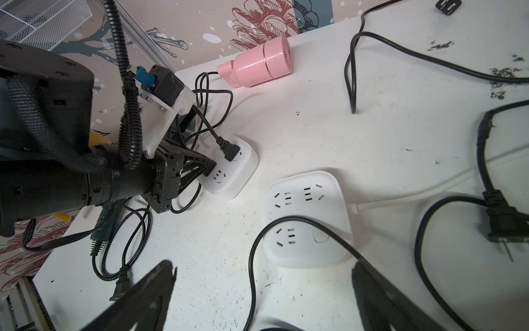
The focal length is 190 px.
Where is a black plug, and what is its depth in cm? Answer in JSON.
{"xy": [230, 148], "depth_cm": 30.3}
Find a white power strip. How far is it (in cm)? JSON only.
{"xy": [305, 194], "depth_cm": 22.2}
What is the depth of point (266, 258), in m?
0.24
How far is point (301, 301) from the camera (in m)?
0.20
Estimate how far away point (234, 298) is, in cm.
23.0
